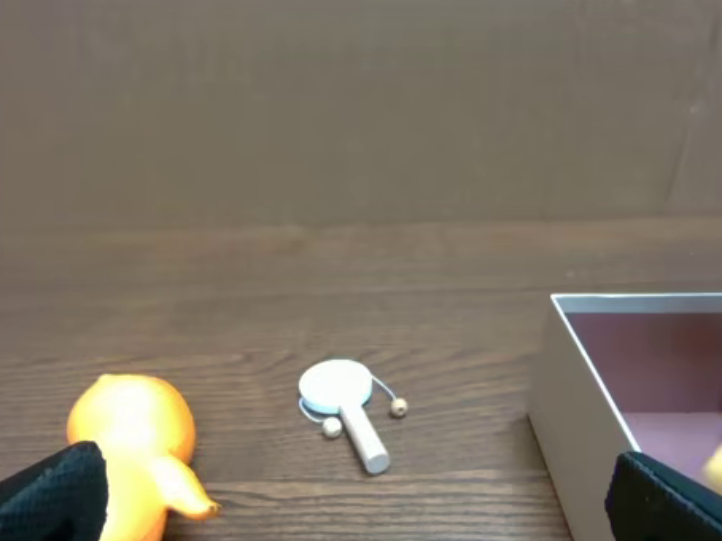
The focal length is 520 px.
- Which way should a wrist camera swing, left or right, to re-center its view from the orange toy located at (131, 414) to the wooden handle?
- right
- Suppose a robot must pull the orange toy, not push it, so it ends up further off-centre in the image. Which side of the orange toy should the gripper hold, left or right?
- left
